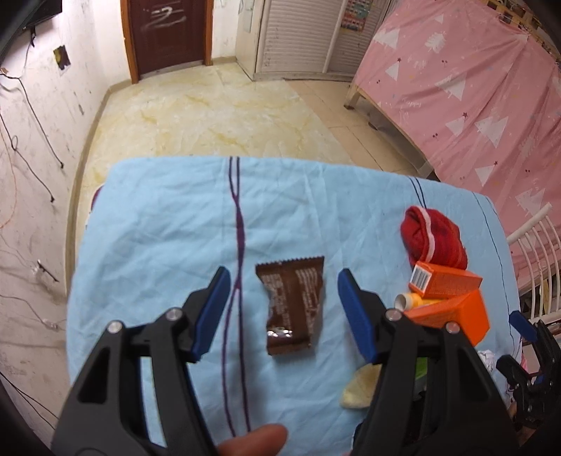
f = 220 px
Let me know the depth of point 237,135. A rough figure will do. Spell it out.
Answer: Fifty-one inches
Which object, the brown wrapper at 293,305 or the blue sheet at 157,228, has more distance to the camera?
Answer: The blue sheet
I'd like to know which is nearer the camera: point 134,291 or point 150,87.
Answer: Point 134,291
Along the viewing direction, how far away is point 196,285? A rough figure will do. Spell it out.
Answer: Five inches
Camera-to-point 354,283 range? A rough figure will do. Spell it out.
Answer: Four inches
How far is point 294,105 from where the picture was taken? A rough figure will do. Spell it out.
Answer: Sixty-one inches
Need depth of point 285,281 from the camera. A rough figure will do. Spell it out.
Answer: Five inches
What distance is there between the blue sheet at 157,228 and point 285,281? A rough figure will do. Spell it out.
Answer: Four inches
